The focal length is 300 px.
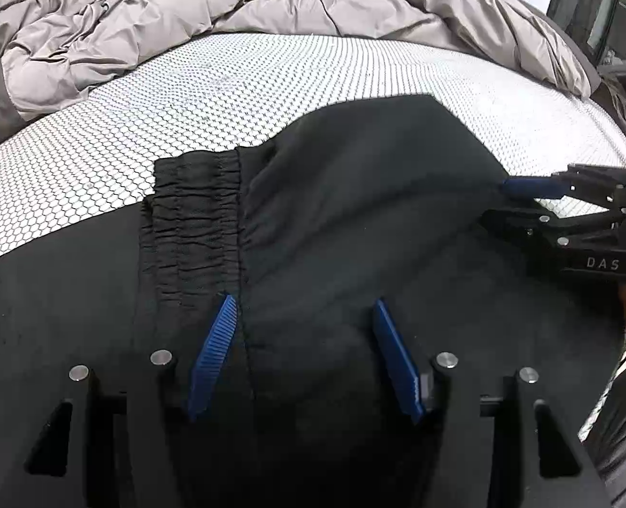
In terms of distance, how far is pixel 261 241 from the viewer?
6.17 inches

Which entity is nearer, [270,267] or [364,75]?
[270,267]

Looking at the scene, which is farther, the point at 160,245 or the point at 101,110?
the point at 101,110

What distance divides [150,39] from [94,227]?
1.261ft

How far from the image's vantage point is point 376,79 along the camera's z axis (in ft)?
1.15

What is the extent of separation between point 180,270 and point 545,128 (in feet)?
1.84

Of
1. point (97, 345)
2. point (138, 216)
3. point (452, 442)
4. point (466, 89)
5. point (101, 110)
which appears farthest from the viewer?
point (466, 89)

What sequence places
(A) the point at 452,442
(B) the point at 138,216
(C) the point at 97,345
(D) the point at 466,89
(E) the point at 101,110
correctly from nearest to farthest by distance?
(A) the point at 452,442
(C) the point at 97,345
(B) the point at 138,216
(E) the point at 101,110
(D) the point at 466,89

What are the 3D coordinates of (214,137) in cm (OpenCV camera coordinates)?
(-9.2, -10.8, 25.4)

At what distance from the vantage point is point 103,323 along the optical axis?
0.423 ft

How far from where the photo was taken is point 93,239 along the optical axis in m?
0.16

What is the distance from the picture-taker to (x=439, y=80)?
0.38 m

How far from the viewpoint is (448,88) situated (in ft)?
1.21

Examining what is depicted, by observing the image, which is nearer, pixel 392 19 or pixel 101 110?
pixel 101 110

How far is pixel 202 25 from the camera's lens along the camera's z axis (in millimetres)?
369

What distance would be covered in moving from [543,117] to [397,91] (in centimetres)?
32.4

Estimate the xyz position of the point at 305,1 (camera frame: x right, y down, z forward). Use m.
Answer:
(-0.010, -0.454, 0.395)

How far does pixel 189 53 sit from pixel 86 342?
467 mm

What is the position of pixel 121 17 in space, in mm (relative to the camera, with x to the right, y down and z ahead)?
(-333, -404, 309)

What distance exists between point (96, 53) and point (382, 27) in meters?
0.50

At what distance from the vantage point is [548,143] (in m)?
0.33

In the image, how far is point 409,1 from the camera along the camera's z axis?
0.42m

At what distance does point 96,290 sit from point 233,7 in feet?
1.69
